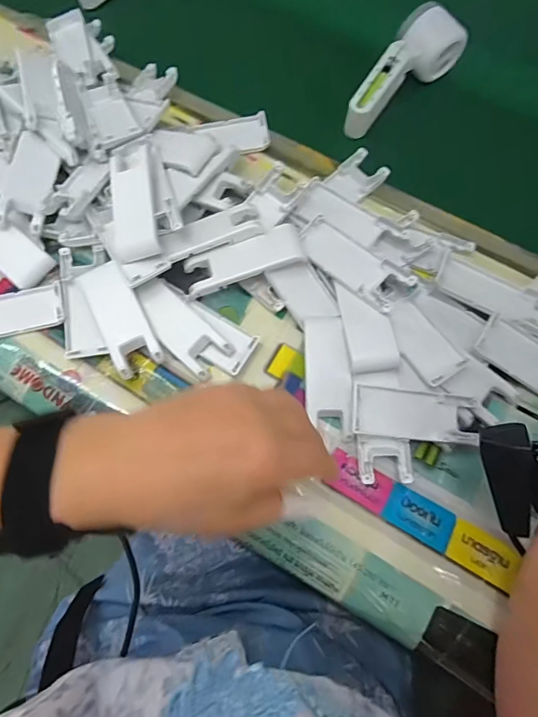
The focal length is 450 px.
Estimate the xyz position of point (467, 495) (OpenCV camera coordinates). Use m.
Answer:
(0.156, 0.107, 0.369)

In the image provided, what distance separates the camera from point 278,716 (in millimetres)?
217

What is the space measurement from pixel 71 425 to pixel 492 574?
0.317 meters

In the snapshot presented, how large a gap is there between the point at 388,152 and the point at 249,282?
475 millimetres

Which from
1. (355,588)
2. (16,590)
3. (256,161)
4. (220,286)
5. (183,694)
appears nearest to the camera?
(183,694)

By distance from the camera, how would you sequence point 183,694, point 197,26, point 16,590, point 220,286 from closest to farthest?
point 183,694 → point 220,286 → point 197,26 → point 16,590

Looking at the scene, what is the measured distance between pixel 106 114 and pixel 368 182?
10.24 inches

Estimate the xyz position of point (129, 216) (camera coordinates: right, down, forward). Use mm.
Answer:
(-119, -121, 372)

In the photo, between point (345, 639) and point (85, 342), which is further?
point (345, 639)

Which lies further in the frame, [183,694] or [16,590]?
[16,590]

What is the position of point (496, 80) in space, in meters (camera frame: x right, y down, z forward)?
(0.309, -0.381, 0.611)

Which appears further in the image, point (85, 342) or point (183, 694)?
point (85, 342)

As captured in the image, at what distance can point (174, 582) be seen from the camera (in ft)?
1.435

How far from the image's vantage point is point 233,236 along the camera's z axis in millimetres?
383

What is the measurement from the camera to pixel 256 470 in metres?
0.217

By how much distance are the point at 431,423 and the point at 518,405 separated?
0.086 metres

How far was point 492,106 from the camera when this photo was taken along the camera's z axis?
0.630m

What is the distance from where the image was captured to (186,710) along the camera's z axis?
19.7 cm

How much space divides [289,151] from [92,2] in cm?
31.6

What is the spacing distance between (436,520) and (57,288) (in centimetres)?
36.4

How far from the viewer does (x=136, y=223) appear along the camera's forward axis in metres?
0.370

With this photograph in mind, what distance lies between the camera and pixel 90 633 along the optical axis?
43.7 centimetres

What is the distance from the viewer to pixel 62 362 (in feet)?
1.223
